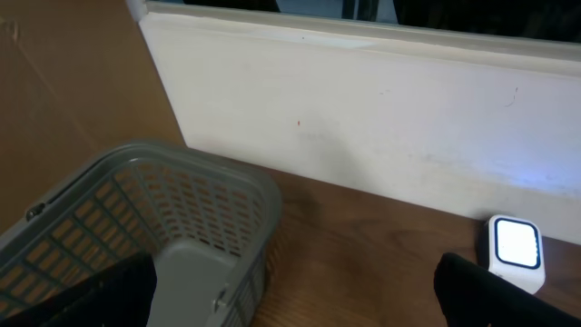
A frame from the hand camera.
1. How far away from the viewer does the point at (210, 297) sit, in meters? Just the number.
0.548
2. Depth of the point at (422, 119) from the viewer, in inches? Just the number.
21.4
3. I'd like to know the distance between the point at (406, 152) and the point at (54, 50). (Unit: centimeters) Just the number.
65.3
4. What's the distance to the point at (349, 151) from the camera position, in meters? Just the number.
0.661
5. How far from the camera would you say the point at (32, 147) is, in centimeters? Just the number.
47.2
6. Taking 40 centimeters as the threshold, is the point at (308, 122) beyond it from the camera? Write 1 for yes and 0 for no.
1
